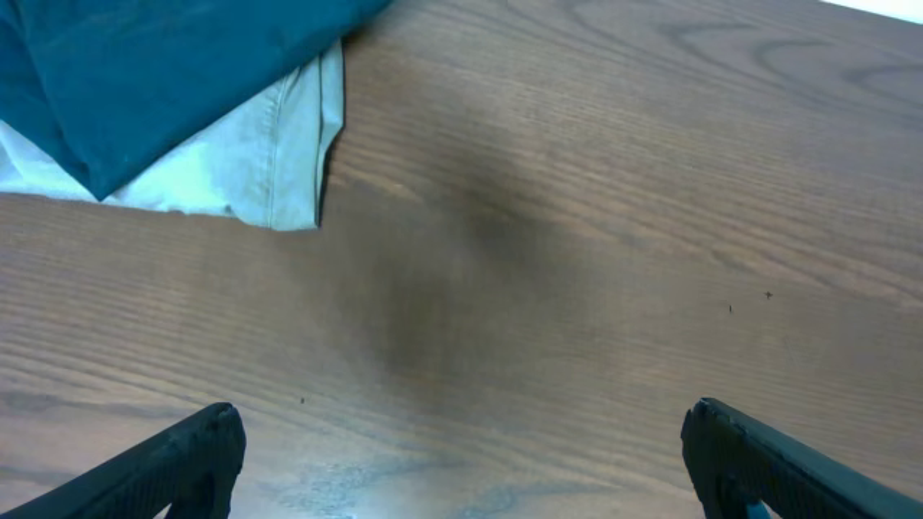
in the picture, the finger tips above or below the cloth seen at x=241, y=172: below
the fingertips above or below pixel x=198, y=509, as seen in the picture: above
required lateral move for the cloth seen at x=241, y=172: left
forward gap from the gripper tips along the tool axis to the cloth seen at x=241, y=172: 24.7 centimeters
